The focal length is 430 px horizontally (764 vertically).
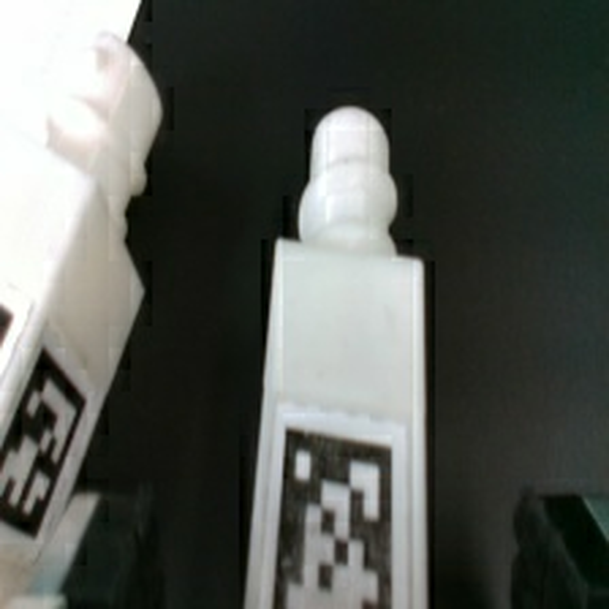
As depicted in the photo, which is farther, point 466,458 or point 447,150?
point 447,150

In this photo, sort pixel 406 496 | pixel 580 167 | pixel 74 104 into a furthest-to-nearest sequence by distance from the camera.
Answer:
pixel 580 167 > pixel 74 104 > pixel 406 496

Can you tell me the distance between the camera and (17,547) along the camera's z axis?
0.092 m

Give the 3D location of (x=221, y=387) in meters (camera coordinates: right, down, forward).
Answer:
(-0.023, 0.013, 0.113)

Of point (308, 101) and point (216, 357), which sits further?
point (308, 101)

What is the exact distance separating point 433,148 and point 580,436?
6.0 centimetres

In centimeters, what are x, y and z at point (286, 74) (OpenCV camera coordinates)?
(-0.7, -4.1, 14.1)

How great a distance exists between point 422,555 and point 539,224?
7.9 cm

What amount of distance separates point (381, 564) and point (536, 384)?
6.3 cm

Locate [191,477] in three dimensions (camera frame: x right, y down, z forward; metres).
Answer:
(-0.029, 0.025, 0.107)

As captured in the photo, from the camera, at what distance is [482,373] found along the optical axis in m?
0.114

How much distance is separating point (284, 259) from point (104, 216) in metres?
0.042

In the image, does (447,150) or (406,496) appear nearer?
(406,496)

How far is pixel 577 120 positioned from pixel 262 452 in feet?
0.390

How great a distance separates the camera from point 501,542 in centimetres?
10.4

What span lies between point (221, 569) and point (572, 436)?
9.0 centimetres

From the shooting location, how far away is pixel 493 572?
4.00 inches

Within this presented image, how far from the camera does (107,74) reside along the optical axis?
0.108 m

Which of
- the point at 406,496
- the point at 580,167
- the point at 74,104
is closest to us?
the point at 406,496

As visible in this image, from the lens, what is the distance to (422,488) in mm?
78

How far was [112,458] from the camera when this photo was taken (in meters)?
0.108

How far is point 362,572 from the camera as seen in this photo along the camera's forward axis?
0.074 meters

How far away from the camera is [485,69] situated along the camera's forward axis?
0.141 metres
